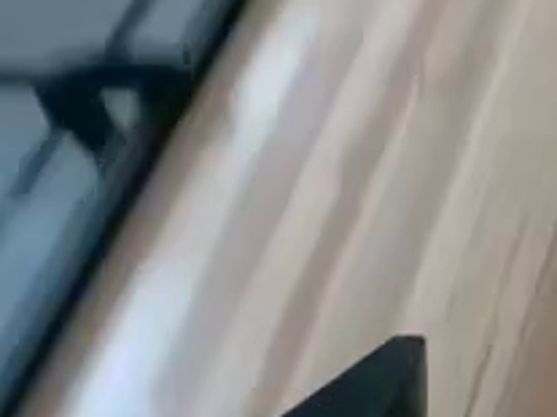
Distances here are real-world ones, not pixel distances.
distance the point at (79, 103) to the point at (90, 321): 0.143m
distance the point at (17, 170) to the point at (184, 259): 1.875m
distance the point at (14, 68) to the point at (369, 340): 2.335m
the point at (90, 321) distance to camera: 0.503m
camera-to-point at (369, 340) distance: 0.403m
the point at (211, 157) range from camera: 0.536m
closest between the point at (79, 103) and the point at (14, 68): the point at (79, 103)
